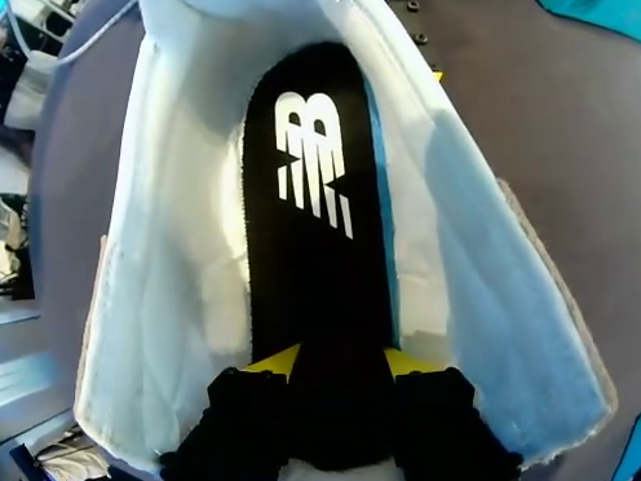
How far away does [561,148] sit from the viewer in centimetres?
11.0

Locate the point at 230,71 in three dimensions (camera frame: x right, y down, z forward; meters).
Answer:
(-0.036, -0.065, 0.087)

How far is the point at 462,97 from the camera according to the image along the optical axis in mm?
122

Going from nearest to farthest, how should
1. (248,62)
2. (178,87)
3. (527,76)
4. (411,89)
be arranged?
(411,89), (178,87), (248,62), (527,76)

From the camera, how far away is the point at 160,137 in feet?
0.231

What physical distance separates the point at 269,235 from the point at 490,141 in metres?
0.123

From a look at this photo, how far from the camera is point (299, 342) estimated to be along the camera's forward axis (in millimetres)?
105

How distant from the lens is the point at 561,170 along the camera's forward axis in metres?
0.110

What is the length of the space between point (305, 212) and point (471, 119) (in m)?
0.105

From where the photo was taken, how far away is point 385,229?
0.088 m

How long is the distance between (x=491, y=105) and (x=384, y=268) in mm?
118

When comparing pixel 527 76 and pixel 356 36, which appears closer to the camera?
pixel 356 36

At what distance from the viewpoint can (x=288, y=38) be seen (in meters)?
0.086

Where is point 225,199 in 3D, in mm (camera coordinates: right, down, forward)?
(-39, -17, 106)

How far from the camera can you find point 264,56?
0.092m

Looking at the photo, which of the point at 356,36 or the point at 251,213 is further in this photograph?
the point at 251,213

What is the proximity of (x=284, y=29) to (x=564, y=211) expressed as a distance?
17.0cm
